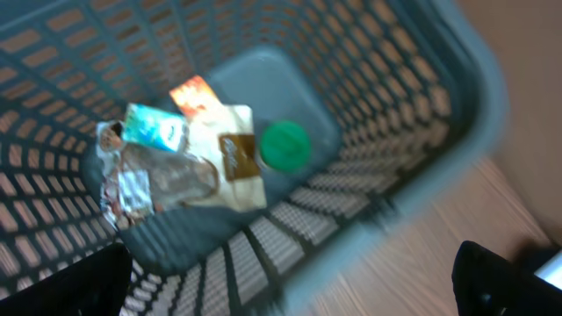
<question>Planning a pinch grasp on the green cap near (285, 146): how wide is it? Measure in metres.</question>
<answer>Around 0.065 m across.</answer>
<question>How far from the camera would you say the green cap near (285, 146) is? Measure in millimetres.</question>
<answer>I'd estimate 369 mm.</answer>
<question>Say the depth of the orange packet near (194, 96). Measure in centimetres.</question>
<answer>Maybe 41.4 cm.</answer>
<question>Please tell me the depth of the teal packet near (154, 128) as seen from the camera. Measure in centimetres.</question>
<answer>About 37.3 cm from the camera.</answer>
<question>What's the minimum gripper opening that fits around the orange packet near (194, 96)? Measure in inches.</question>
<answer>It measures about 2.0 in.</answer>
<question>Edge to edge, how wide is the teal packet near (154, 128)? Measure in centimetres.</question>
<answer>Around 5.0 cm, I'd say.</answer>
